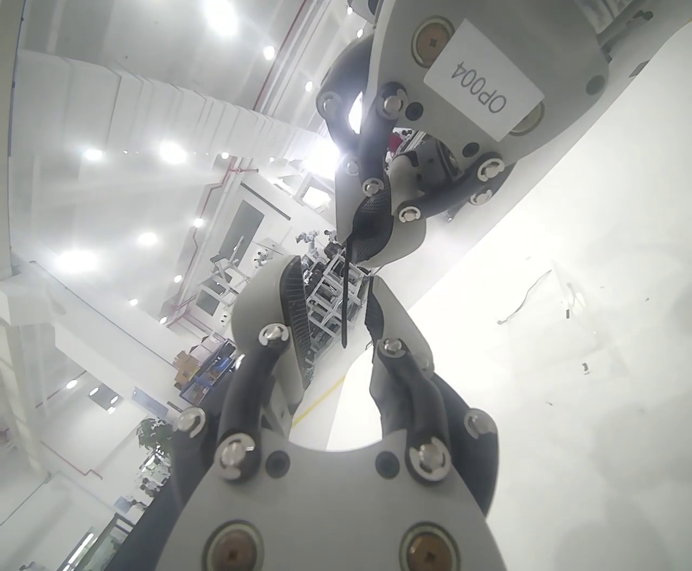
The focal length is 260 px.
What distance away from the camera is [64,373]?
15.550 ft

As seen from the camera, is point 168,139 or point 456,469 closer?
point 456,469

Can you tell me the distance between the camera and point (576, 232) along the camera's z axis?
0.32 meters

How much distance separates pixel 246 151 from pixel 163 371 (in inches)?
185.24

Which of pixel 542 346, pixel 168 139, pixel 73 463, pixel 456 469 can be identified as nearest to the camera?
pixel 456 469

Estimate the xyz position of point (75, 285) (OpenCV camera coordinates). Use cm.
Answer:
(-479.6, 2.5, 446.6)

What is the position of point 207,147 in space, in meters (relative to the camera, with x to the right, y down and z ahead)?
(-2.225, -2.359, 4.341)

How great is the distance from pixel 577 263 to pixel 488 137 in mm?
293

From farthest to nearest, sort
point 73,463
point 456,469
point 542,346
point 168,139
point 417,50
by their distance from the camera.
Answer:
point 73,463 → point 168,139 → point 542,346 → point 417,50 → point 456,469

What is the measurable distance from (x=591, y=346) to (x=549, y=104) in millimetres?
236

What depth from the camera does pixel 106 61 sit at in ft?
8.41

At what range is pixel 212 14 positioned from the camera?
9.994ft

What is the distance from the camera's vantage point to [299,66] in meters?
4.89

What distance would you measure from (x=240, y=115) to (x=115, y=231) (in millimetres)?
2965

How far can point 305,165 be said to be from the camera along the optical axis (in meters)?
6.09

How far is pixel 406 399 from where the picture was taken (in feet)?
0.25

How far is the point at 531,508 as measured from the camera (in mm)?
181

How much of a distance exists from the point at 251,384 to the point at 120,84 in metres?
4.21

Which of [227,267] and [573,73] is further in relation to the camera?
[227,267]

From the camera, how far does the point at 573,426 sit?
194 millimetres

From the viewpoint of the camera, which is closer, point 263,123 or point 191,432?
point 191,432

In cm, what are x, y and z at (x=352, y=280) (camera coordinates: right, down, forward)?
(31.1, -8.1, 494.5)

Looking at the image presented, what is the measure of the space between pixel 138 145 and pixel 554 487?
188.24 inches
